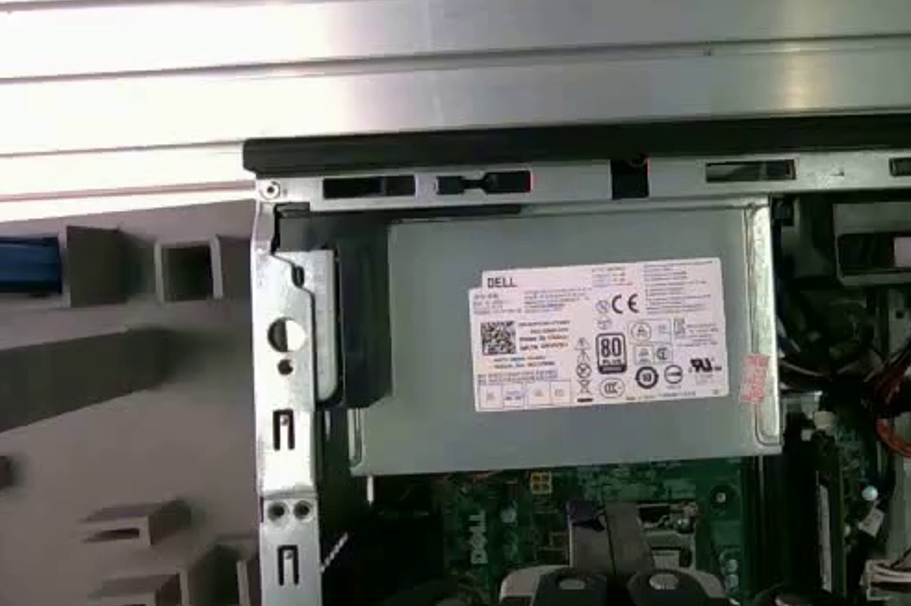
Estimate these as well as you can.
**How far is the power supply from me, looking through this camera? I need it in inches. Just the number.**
8.7

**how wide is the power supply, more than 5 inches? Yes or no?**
no

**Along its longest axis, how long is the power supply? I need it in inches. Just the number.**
4.6

